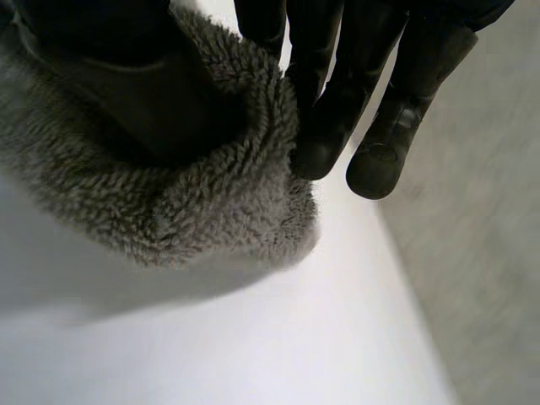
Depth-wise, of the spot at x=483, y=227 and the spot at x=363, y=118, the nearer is the spot at x=483, y=227.
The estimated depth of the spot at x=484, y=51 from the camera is 21 inches.
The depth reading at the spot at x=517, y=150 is 20 inches.
